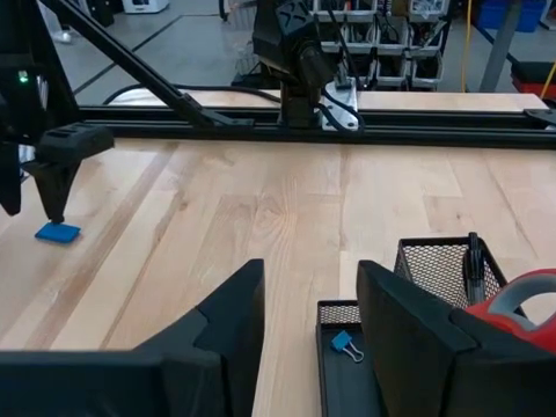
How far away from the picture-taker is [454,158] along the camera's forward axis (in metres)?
0.493

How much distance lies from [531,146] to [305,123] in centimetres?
30.1

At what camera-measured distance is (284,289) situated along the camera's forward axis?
33.8 cm

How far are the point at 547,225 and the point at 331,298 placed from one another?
248 millimetres

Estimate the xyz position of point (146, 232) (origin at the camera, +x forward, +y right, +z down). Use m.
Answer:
(0.404, -0.143, 0.026)

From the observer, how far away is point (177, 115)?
586 millimetres

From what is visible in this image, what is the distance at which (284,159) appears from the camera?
507mm

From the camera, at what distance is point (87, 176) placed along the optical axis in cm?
49.4

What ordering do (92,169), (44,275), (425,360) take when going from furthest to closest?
(92,169) → (44,275) → (425,360)

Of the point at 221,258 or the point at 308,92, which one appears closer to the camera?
the point at 221,258

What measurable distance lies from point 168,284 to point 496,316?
0.270 m

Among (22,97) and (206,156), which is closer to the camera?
(22,97)

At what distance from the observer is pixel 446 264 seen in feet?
0.787

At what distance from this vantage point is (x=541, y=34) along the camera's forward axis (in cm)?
350.8

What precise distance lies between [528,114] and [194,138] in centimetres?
47.8

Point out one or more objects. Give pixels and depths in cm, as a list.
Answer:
- small blue binder clip (341,341): 29.3 cm

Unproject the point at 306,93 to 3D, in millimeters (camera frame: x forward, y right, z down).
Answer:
(502, 38, -154)

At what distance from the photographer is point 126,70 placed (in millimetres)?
502
